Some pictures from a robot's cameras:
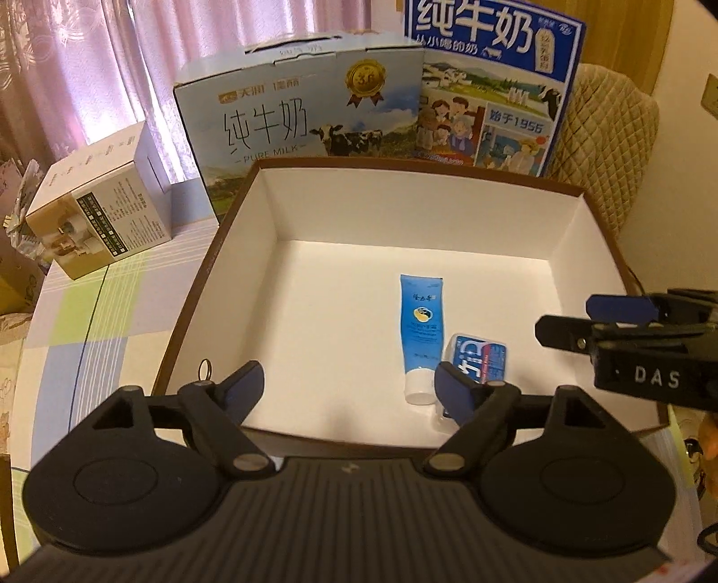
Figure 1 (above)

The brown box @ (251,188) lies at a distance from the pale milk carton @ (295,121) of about 102 mm.
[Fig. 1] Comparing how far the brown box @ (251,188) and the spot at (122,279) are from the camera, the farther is the spot at (122,279).
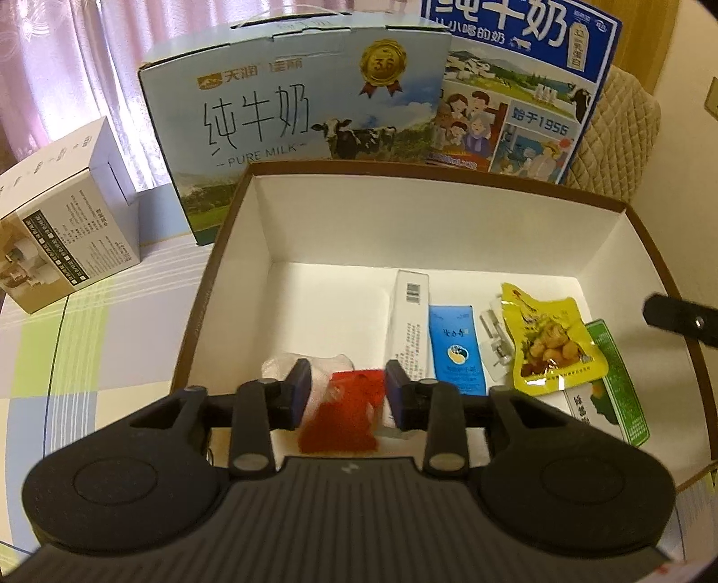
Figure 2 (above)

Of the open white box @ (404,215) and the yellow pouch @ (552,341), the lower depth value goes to the yellow pouch.
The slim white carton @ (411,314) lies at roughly 245 mm from the camera.
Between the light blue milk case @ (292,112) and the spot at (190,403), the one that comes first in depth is the spot at (190,403).
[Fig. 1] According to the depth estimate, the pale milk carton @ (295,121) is 332 mm from the camera.
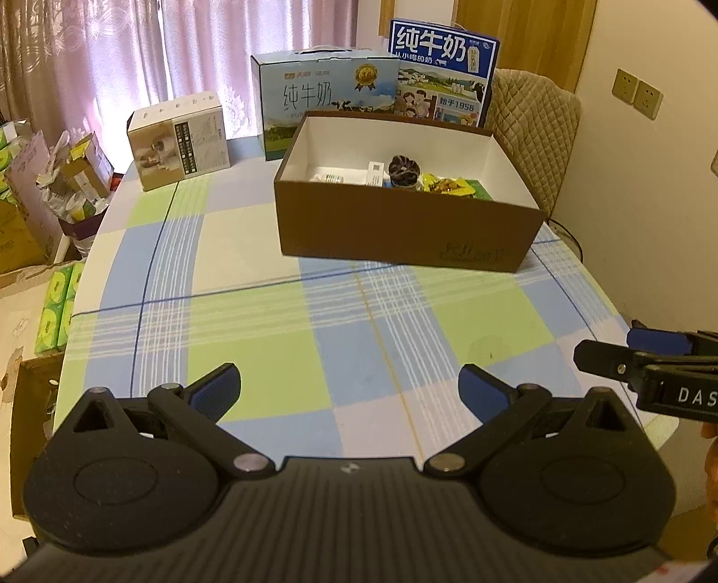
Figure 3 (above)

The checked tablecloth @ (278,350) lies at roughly 355 mm from the camera.
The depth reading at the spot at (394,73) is 561 mm.
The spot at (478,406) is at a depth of 110 mm.
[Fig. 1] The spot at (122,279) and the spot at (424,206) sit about 383 mm from each other.
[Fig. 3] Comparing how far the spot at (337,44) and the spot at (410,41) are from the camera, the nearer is the spot at (410,41).
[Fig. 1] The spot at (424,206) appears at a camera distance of 328 mm.
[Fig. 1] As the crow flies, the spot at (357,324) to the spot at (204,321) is 150 mm.
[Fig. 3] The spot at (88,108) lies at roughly 1031 mm from the camera.
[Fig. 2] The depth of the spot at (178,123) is 219 mm.
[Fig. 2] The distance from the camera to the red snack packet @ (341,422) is 194 mm.
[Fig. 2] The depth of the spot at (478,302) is 298 mm.
